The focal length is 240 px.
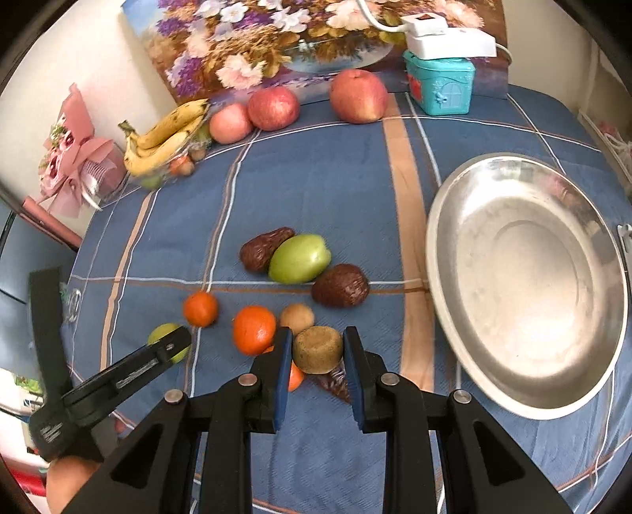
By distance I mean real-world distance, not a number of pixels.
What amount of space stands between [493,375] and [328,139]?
290 mm

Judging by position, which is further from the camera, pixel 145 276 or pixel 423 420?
pixel 145 276

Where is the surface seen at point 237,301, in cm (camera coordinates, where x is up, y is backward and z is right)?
(-2.7, -21.7, -7.2)

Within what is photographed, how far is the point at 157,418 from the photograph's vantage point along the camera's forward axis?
5.1cm

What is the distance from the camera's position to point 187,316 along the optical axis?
7.85 inches

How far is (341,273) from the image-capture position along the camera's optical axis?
0.168 meters

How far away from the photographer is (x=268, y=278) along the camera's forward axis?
0.215 m

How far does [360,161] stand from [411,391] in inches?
8.82

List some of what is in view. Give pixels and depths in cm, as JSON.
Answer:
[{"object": "brown round fruit", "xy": [318, 349], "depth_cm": 10.0}, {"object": "bananas", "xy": [166, 136], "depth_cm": 30.6}]

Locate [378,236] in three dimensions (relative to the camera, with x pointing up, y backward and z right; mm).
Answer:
(30, -197, 53)

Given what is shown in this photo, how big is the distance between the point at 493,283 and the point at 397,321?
8.6cm

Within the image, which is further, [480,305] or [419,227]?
[419,227]

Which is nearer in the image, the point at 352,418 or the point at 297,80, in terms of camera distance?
the point at 352,418

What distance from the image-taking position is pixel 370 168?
22.2cm

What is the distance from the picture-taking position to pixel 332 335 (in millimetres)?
105

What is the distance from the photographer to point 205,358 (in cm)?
20.4

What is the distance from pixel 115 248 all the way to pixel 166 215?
161 millimetres

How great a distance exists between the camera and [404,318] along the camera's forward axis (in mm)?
168
